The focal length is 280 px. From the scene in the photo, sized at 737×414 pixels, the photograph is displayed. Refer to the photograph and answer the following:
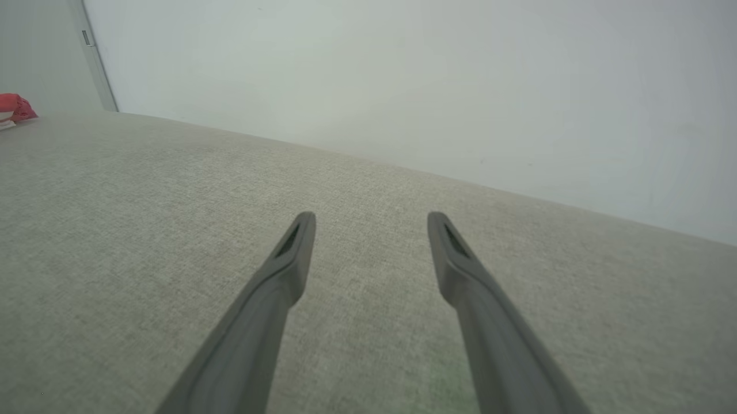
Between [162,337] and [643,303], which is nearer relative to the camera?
[162,337]

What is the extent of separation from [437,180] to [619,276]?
15.6 centimetres

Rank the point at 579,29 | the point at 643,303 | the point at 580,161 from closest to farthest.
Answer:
the point at 643,303 → the point at 579,29 → the point at 580,161

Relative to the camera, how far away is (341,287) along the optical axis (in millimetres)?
142

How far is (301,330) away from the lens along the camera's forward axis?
0.392 ft

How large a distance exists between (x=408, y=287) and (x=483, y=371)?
0.275 feet

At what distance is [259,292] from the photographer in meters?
0.07

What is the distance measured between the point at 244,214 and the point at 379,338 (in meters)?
0.13

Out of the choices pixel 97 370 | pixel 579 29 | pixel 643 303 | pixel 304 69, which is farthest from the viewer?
pixel 304 69

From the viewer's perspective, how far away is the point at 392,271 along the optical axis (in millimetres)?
155

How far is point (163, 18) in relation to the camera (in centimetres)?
59.3

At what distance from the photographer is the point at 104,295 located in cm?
12.6

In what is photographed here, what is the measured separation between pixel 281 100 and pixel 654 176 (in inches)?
24.31

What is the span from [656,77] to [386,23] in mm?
359

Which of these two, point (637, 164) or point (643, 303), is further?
point (637, 164)

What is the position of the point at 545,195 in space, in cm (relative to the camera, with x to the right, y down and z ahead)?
(27.8, -1.4, 43.2)

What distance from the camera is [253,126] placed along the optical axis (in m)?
0.62

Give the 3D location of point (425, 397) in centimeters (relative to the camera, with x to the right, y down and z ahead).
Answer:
(2.1, 7.0, 10.0)

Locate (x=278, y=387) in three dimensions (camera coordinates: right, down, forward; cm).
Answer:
(-3.2, 6.6, 9.9)

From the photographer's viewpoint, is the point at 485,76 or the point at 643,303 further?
the point at 485,76

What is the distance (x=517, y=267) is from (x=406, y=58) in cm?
37.4

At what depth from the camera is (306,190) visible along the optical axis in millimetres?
230

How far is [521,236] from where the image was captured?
0.20 metres
